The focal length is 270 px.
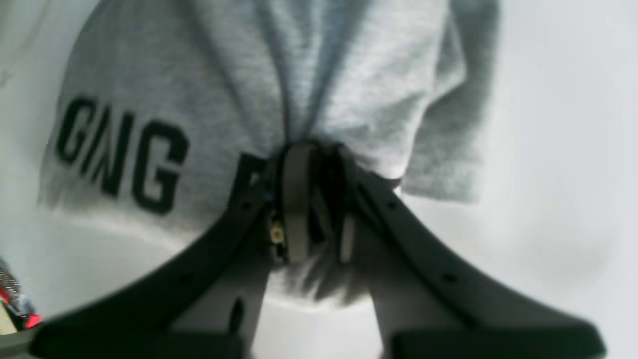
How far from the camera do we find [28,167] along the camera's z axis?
0.170 metres

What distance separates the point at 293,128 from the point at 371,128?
0.102 ft

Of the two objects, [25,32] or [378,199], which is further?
[25,32]

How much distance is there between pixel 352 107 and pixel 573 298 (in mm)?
129

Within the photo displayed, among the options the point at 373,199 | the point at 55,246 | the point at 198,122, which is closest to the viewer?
the point at 373,199

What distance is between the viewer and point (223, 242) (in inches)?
2.76

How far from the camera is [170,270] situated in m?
0.060

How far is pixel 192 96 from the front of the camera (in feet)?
0.388

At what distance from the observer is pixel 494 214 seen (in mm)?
126

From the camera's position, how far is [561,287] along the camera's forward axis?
120 millimetres

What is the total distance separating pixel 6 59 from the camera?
175 mm

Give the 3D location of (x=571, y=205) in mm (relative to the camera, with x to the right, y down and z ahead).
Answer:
(114, 11, 121)

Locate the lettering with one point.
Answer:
[120, 150]

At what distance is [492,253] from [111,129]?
0.611ft

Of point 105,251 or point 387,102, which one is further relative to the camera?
point 105,251

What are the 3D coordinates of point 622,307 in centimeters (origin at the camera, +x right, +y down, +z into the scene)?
(13.2, 5.5, 11.6)

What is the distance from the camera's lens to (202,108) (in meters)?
0.118

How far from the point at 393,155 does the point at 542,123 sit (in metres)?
0.076
